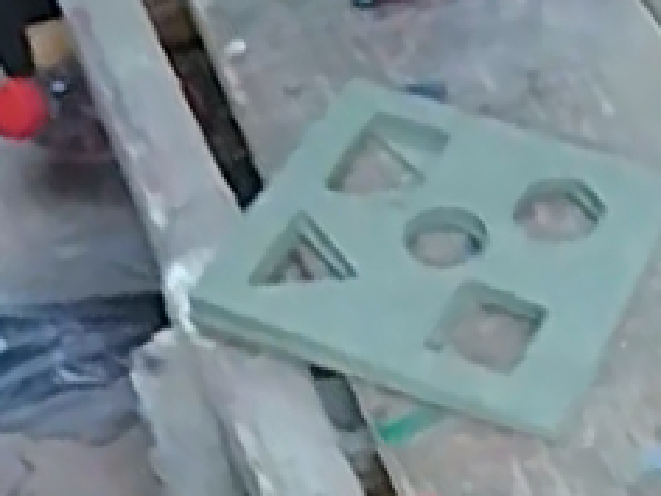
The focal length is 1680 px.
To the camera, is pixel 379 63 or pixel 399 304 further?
pixel 379 63

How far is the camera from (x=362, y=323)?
1.884ft

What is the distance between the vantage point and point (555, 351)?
561mm

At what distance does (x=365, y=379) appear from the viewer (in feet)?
1.85

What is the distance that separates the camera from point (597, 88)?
658mm

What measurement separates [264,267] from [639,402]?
14.0 centimetres

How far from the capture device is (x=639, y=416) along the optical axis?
548 millimetres

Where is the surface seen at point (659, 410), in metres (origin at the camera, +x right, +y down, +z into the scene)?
(0.108, 0.054, 0.550)

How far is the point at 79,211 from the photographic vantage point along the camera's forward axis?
3.518 ft

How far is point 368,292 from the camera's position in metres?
0.58

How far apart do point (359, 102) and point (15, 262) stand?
0.47m

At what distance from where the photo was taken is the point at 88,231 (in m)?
1.07

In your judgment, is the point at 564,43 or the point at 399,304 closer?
the point at 399,304

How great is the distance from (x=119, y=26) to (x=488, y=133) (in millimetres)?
188

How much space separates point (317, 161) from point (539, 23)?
0.12 meters

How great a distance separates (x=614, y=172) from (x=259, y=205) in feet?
0.43

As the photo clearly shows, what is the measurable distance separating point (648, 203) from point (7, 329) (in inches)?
19.41

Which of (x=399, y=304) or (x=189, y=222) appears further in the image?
(x=189, y=222)

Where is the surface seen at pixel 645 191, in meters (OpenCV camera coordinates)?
(0.116, -0.021, 0.614)

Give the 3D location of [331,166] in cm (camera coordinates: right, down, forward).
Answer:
(0.1, -3.0, 62.7)

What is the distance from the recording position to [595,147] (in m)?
0.63
